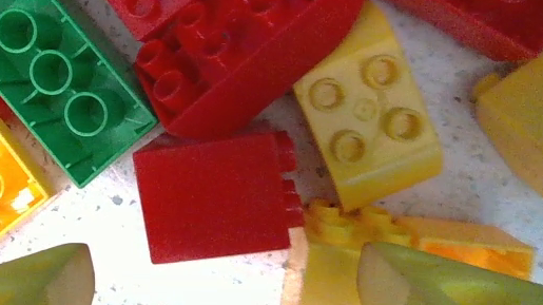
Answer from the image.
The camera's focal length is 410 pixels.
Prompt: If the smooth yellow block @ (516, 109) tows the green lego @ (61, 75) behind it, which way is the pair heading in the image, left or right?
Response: right

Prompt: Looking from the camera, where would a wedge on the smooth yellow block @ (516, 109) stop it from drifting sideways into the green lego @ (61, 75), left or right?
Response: left

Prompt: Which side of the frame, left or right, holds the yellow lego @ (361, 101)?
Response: right

